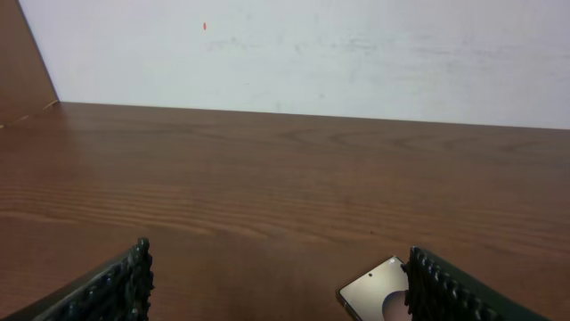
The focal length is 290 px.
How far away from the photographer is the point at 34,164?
1.441 feet

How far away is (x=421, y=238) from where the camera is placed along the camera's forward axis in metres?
0.33

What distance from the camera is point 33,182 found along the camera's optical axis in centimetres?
40.0

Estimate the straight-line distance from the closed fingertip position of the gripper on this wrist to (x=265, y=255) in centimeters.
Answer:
21.9

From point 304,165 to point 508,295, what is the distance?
285mm

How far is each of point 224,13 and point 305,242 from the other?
44.2cm

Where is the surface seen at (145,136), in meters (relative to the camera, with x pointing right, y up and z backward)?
(-0.256, 0.043, -0.523)

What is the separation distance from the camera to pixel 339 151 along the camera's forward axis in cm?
49.5

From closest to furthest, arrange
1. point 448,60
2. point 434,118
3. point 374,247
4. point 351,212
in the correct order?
1. point 374,247
2. point 351,212
3. point 448,60
4. point 434,118

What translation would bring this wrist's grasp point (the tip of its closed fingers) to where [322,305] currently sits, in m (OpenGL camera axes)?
(0.033, -0.096, -0.163)

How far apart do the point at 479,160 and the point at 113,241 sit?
1.796 feet

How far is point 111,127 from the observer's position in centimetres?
54.8

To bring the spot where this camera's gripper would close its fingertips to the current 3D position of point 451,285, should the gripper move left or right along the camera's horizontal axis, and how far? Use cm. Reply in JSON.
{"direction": "right", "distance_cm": 4.2}

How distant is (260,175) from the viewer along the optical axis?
0.43 metres

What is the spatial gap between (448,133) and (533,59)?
7.93 inches

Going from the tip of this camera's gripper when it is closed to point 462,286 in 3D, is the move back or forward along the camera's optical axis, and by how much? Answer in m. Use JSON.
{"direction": "back", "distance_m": 0.028}

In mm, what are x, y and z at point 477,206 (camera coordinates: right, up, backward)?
(253, -60, -380)

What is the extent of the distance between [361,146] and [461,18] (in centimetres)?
29.2

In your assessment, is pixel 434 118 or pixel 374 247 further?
pixel 434 118

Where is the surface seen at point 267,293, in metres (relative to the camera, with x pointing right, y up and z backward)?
(-0.018, -0.122, -0.266)

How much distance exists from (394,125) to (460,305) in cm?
56.4

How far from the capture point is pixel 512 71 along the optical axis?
0.55 m

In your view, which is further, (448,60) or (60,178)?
(448,60)

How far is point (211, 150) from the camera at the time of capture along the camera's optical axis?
0.49m

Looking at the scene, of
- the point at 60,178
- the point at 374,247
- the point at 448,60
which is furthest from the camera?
the point at 448,60

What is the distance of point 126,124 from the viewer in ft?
1.85
